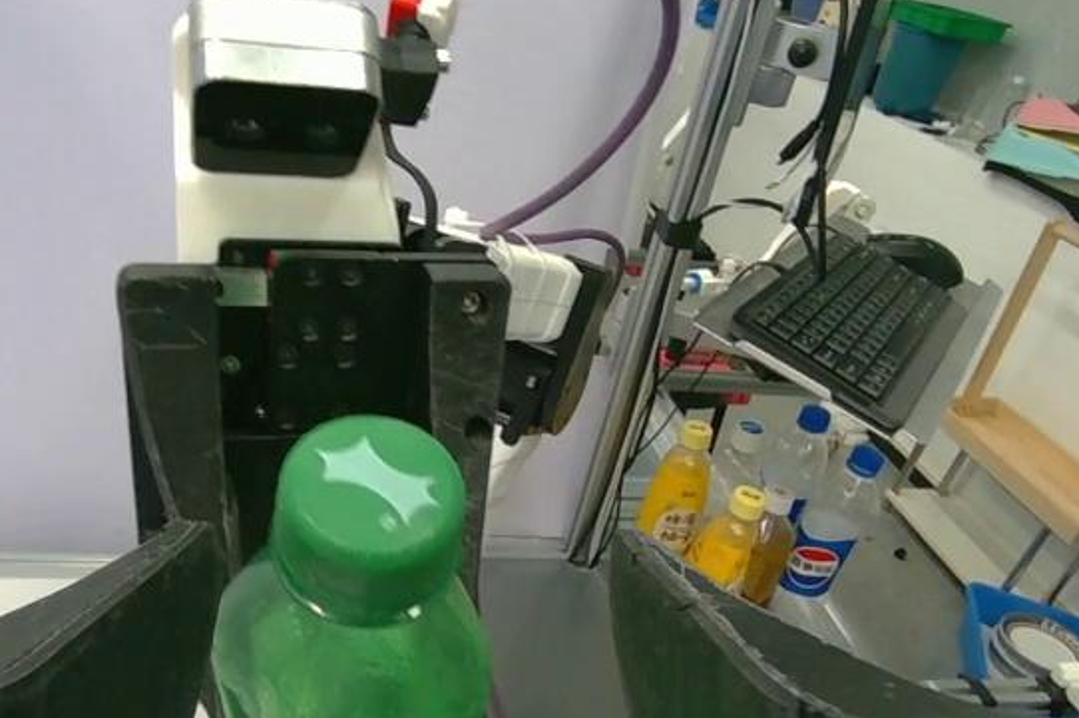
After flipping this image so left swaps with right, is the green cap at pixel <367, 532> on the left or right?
right
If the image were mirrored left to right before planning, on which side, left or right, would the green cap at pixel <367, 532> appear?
right
